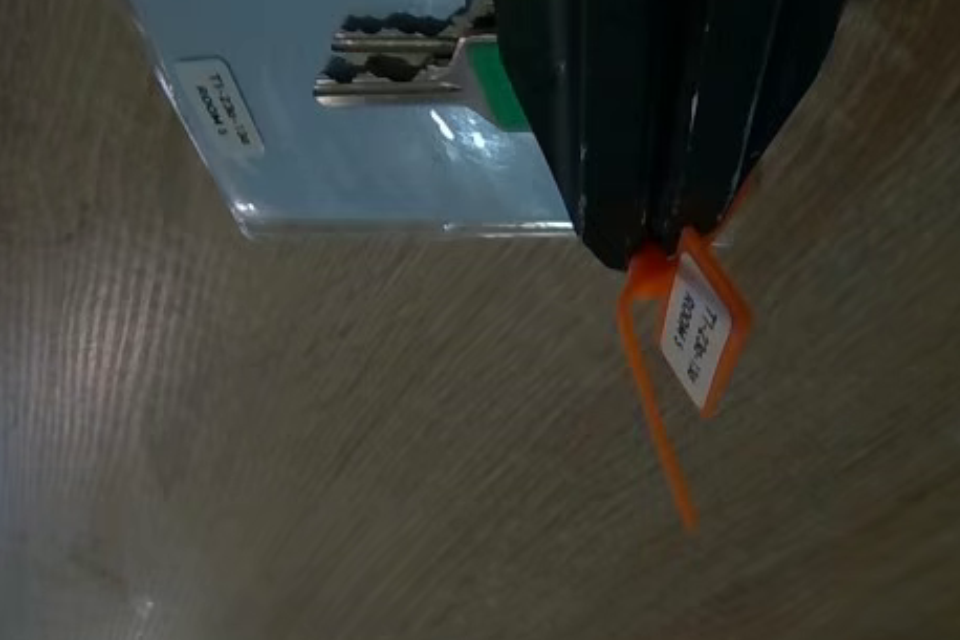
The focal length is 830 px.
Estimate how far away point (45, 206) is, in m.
0.192
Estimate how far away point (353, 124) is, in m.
0.156
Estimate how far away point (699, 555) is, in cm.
24.8
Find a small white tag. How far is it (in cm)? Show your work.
Location: (210, 82)
Edge pixels: (196, 59), (243, 154)
Size in pixels = sqrt((243 - 196)^2 + (154 - 59)^2) = 106 px
Physical size: about 2.0 cm
Depth = focal length * physical size / size in pixels = 830 * 2.0 / 106 = 15.7 cm
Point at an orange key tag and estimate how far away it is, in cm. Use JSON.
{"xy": [707, 317], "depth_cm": 8.9}
